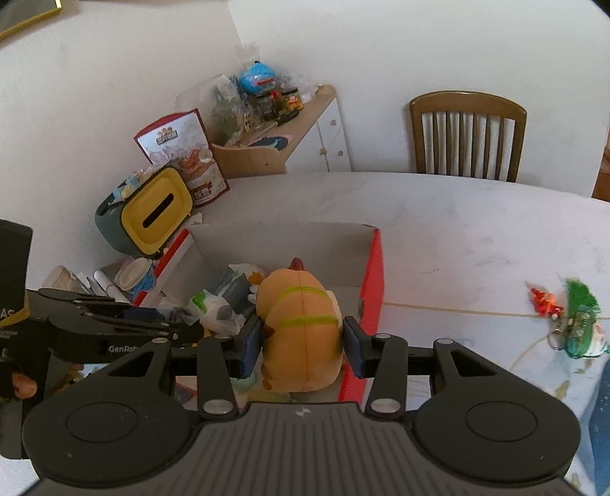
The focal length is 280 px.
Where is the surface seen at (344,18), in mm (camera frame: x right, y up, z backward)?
(160, 871, -782)

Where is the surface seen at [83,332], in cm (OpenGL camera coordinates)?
(-12.2, -4.4, -12.2)

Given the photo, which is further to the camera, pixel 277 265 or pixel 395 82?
pixel 395 82

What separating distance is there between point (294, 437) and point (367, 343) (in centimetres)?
5.9

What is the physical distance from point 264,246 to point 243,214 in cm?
22.5

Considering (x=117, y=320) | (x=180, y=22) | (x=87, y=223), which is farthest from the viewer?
(x=180, y=22)

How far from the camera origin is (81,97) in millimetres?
447

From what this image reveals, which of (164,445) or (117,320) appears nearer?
(164,445)

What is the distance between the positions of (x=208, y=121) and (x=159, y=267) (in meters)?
0.577

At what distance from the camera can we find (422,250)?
39.3cm

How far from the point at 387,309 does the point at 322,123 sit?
743 mm

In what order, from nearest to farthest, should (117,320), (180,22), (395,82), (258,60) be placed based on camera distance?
1. (117,320)
2. (180,22)
3. (395,82)
4. (258,60)

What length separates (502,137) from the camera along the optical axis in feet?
2.599

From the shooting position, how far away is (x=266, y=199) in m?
0.594

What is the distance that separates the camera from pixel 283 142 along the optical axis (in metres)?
0.722

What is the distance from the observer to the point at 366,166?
1.241 meters

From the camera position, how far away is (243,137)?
0.839 m

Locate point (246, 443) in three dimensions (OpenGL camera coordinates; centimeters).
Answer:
(-1.0, -3.6, -4.5)

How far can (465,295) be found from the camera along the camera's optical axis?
322mm

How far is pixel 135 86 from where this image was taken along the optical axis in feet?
1.918

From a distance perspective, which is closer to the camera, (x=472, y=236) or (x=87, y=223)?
(x=472, y=236)

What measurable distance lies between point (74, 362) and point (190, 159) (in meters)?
0.549

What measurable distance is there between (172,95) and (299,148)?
43.9 centimetres
